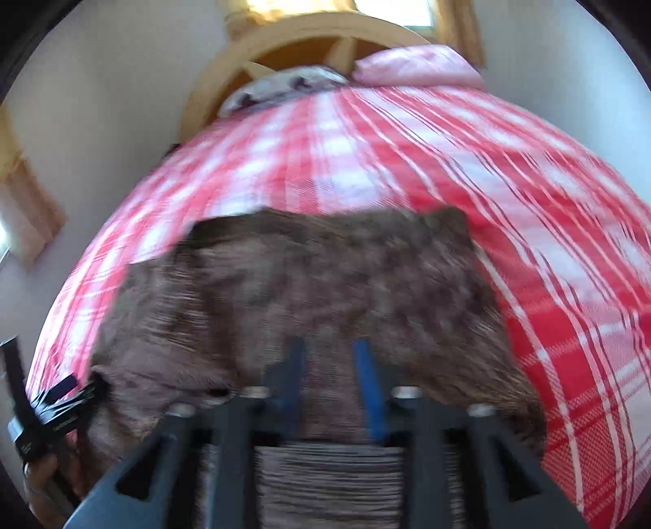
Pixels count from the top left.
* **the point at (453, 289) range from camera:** 142 mm
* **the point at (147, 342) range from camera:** 178 mm
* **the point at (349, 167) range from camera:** 303 mm
